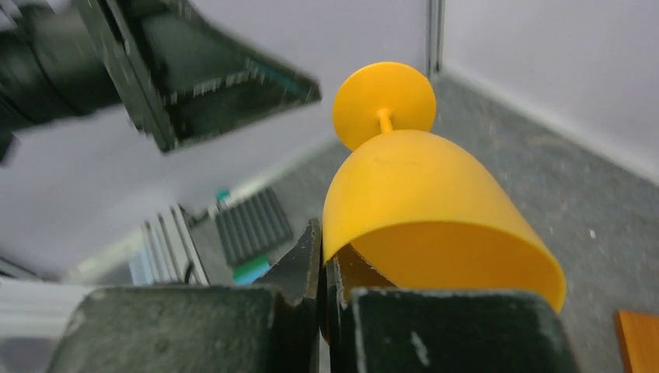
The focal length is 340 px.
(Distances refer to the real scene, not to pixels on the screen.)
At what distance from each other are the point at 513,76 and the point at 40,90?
0.779 meters

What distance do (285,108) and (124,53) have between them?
0.077 m

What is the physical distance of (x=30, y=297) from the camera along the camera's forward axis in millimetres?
367

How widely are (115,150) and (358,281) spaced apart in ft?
2.153

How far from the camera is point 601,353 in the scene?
421 mm

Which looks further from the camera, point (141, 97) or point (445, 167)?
point (141, 97)

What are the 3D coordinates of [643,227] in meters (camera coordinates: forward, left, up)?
(0.503, -0.477, -0.060)

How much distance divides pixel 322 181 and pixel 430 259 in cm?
55.8

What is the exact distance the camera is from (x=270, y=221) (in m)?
0.645

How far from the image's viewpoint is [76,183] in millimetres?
600

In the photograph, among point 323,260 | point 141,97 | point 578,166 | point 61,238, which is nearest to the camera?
point 323,260

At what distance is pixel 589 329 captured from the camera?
43.9cm

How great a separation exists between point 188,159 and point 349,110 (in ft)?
1.776

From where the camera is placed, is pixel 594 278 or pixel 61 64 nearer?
pixel 61 64

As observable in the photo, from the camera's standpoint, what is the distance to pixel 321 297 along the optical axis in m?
0.085

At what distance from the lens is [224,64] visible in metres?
0.162

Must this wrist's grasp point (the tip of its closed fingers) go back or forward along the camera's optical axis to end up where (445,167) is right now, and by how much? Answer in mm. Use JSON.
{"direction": "back", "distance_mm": 32}

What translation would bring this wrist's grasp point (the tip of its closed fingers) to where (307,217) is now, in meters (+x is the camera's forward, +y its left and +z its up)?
(0.500, 0.038, -0.042)

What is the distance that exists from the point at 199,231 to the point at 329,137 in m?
0.348

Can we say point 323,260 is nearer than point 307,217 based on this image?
Yes

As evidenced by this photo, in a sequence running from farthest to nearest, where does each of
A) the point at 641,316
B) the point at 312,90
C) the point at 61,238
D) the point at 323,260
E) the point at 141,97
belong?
the point at 61,238 → the point at 641,316 → the point at 312,90 → the point at 141,97 → the point at 323,260

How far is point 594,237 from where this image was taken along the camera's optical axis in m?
0.510

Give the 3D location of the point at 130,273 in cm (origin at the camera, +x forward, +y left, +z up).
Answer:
(66.1, 39.0, -16.9)

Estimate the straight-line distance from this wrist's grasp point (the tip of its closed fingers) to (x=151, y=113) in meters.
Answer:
0.094

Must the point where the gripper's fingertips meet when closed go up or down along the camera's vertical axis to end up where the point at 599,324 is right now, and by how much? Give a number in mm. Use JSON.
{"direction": "down", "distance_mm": 164}

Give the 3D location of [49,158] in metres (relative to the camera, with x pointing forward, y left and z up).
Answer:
(0.551, 0.462, 0.049)

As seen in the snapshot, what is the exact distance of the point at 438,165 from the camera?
0.386 ft
